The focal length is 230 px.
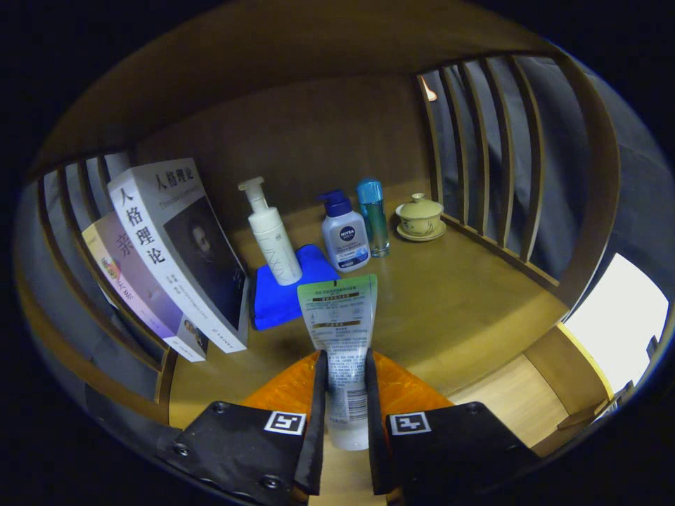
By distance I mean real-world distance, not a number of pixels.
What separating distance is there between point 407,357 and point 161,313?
27.2cm

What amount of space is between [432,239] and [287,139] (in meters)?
0.313

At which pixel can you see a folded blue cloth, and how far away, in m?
(280, 292), 0.302 m

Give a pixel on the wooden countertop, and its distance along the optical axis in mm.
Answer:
(459,309), 235 mm

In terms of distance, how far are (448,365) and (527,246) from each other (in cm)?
20.7

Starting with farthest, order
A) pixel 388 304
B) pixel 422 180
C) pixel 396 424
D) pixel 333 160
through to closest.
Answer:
1. pixel 422 180
2. pixel 333 160
3. pixel 388 304
4. pixel 396 424

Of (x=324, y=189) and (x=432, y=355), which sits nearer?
(x=432, y=355)

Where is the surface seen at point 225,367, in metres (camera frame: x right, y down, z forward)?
(-0.140, 0.157, 0.224)

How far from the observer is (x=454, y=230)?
0.389 m

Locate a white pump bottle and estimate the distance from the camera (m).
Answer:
[271,235], 0.286 m

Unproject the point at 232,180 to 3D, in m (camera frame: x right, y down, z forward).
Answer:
(-0.171, -0.134, 0.329)

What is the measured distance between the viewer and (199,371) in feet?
0.717

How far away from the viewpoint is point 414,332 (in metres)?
0.226

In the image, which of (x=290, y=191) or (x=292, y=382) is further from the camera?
(x=290, y=191)

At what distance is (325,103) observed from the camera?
298 mm

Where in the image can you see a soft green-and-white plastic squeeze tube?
(341, 330)

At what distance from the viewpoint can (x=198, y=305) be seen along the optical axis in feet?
0.651

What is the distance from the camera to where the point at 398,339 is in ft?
0.730

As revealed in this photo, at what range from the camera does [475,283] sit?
26.4 centimetres

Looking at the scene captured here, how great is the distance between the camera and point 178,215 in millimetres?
198
